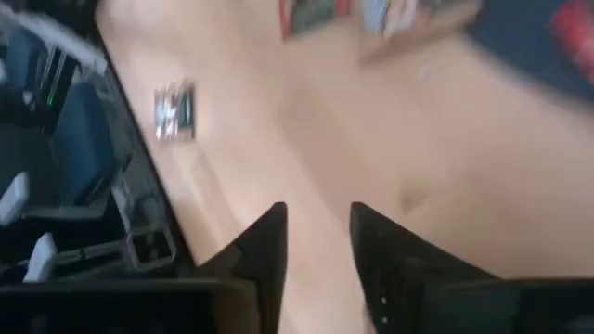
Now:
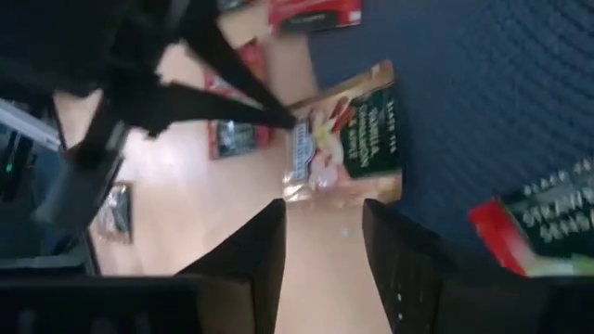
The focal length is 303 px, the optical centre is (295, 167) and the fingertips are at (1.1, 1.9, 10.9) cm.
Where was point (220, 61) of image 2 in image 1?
out of view
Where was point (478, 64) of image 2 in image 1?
out of view
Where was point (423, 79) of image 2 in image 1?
out of view
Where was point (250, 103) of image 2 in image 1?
out of view
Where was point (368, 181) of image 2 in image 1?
[449, 12]
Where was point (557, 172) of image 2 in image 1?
out of view
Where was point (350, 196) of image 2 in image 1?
[429, 32]
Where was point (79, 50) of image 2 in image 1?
out of view
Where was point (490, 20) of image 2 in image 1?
out of view
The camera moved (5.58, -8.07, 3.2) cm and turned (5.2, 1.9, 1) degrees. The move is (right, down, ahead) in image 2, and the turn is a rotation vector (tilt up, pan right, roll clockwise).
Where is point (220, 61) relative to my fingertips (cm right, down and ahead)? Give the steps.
Same point in image 1: out of view, so can't triangulate
Estimated depth ≈ 15.4 cm
Right of the camera = (x - centre x) * depth / focal length = (220 - 295) * 15.4 / 303 = -3.8 cm
Down from the camera = (y - centre y) * depth / focal length = (61 - 167) * 15.4 / 303 = -5.4 cm
From the fingertips = (right, down, depth) - fingertips = (-3.8, -5.4, 15.4) - (1.1, 1.9, 10.9) = (-4.9, -7.3, 4.5) cm
Between the fingers? no
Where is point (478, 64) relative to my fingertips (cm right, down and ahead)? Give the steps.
Same point in image 1: out of view, so can't triangulate
Estimated depth ≈ 12.8 cm
Right of the camera = (x - centre x) * depth / focal length = (478 - 295) * 12.8 / 303 = 7.7 cm
Down from the camera = (y - centre y) * depth / focal length = (64 - 167) * 12.8 / 303 = -4.4 cm
From the fingertips = (right, down, depth) - fingertips = (7.7, -4.4, 12.8) - (1.1, 1.9, 10.9) = (6.6, -6.3, 1.9) cm
Between the fingers? no
